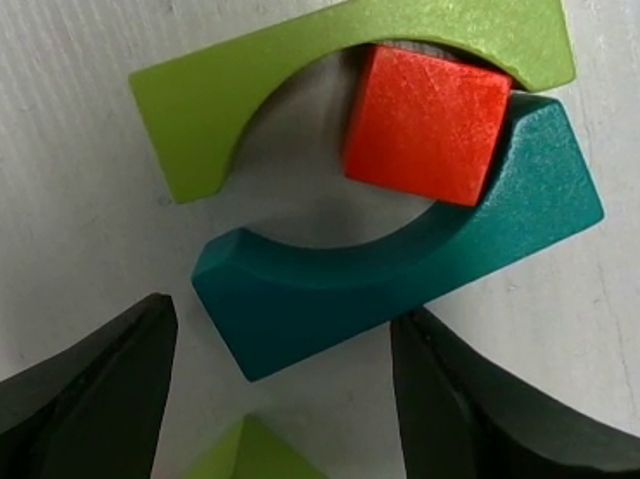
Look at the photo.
Q: Is the red block seen at (426, 114)'s pixel x-coordinate less than half the image width?
A: no
Q: To tow the teal block seen at (281, 303) farther from the red block seen at (426, 114), which way should the robot drag it, right or left?
A: left
Q: Calling sorted(objects, key=lambda o: o.y) on pixel coordinates with y pointing down, which is last, the red block seen at (426, 114) or the teal block seen at (281, 303)?
A: the teal block
Q: If this image were a map with north pointing up, which of the teal block seen at (281, 303) or the red block seen at (426, 114) would lie further north?
A: the red block
